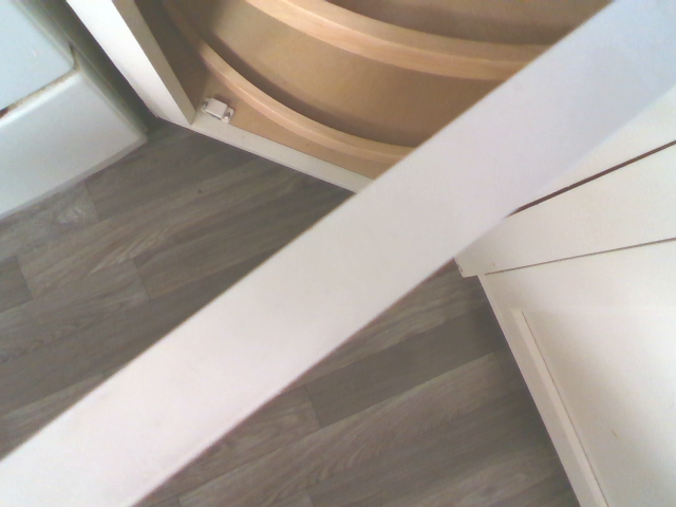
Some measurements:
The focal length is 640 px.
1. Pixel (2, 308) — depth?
89cm
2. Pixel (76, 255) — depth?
89cm
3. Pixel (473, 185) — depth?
12cm
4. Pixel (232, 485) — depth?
89cm
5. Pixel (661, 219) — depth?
43cm
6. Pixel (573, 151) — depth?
12cm
